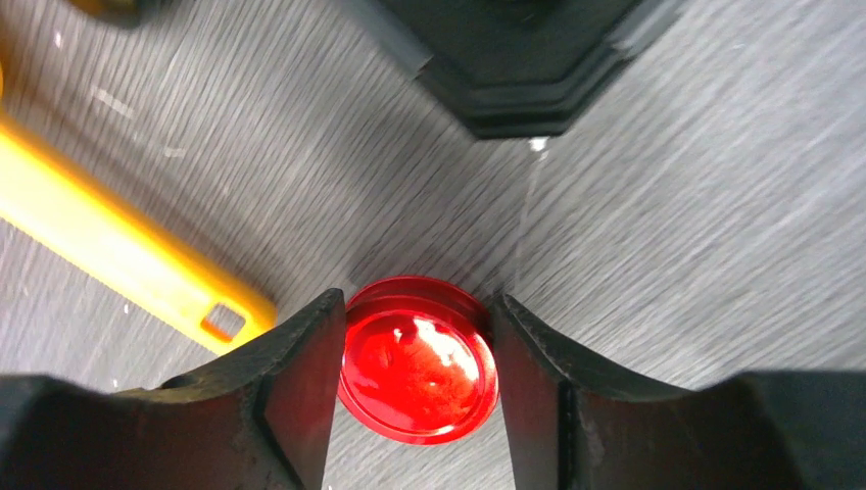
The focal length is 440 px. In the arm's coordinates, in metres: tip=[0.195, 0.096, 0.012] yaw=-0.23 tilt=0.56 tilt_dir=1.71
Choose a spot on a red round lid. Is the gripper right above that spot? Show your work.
Red round lid: pixel (419, 385)
Going straight down, the gripper lands at: (418, 304)
Gap right in the picture: about 0.003 m
Gap up in the picture: about -0.025 m
Picture right, in the arm's axes = (cos(yaw), sin(yaw)) = (cos(-0.23), sin(-0.23)) = (0.974, -0.228)
Picture up, in the arm's axes = (-sin(yaw), cos(yaw)) = (0.228, 0.974)
Move = gap right * picture right + gap up * picture up = 0.003 * (0.974, -0.228) + (-0.025) * (0.228, 0.974) = (-0.003, -0.025) m
Target = tip + move = (0.195, 0.096) + (-0.003, -0.025) = (0.192, 0.071) m
Distance to move = sqrt((-0.003)^2 + (-0.025)^2) = 0.025 m
Lined up (within 0.02 m)? 0.025 >= 0.02, so no
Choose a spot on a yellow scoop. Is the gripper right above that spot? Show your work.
Yellow scoop: pixel (58, 204)
Going straight down, the gripper lands at: (418, 304)
Gap right in the picture: about -0.103 m
Gap up in the picture: about 0.036 m
Picture right, in the arm's axes = (cos(yaw), sin(yaw)) = (cos(-0.23), sin(-0.23)) = (0.974, -0.228)
Picture up, in the arm's axes = (-sin(yaw), cos(yaw)) = (0.228, 0.974)
Move = gap right * picture right + gap up * picture up = -0.103 * (0.974, -0.228) + 0.036 * (0.228, 0.974) = (-0.092, 0.059) m
Target = tip + move = (0.195, 0.096) + (-0.092, 0.059) = (0.103, 0.155) m
Distance to move = sqrt((-0.092)^2 + 0.059^2) = 0.109 m
Lined up (within 0.02 m)? 0.109 >= 0.02, so no
